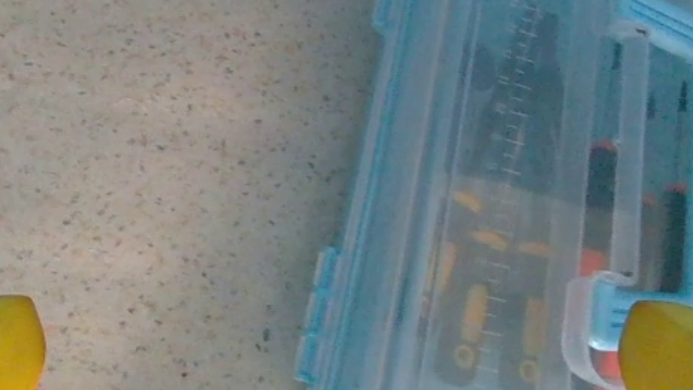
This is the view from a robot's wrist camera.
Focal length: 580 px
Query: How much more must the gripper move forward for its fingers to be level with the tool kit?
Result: 4.3 inches
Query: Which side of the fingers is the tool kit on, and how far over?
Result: Right: 2.4 inches
